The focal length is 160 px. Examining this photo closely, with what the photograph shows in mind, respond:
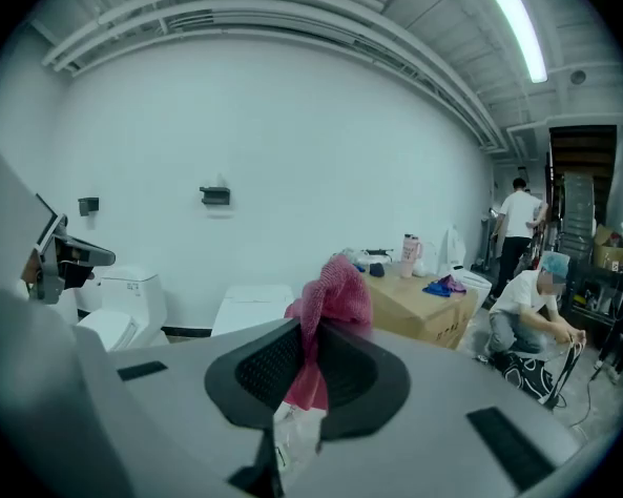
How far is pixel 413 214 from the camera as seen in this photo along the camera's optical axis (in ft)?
4.545

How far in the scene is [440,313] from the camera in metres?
0.499

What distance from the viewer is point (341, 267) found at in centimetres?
9.4

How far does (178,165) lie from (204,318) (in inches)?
42.96

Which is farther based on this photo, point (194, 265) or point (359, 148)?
point (359, 148)

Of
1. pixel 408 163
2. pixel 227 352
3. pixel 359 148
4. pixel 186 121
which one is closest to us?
pixel 227 352

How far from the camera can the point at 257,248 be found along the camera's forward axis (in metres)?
1.043

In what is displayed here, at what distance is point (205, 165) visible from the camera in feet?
2.747

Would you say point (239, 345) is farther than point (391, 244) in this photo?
No

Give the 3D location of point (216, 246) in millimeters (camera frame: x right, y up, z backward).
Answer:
(-621, 15, -965)

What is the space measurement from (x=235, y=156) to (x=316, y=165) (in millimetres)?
546

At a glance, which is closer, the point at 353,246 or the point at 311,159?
the point at 311,159

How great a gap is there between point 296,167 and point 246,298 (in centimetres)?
88.9

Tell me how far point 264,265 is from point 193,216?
56.7cm

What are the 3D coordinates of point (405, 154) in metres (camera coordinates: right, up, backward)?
(0.875, 0.879, -1.231)

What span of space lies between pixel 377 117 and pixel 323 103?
51.3 cm

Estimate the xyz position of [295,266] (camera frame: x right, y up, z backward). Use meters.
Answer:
(-0.114, -0.125, -1.144)

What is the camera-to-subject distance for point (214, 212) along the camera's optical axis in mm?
919

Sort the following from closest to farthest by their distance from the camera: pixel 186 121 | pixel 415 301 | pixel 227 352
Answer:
1. pixel 227 352
2. pixel 415 301
3. pixel 186 121

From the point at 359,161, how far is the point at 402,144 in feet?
1.865

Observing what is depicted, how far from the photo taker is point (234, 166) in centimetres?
89.2

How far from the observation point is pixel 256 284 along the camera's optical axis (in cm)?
108.8

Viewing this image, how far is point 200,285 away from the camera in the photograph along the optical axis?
3.206ft
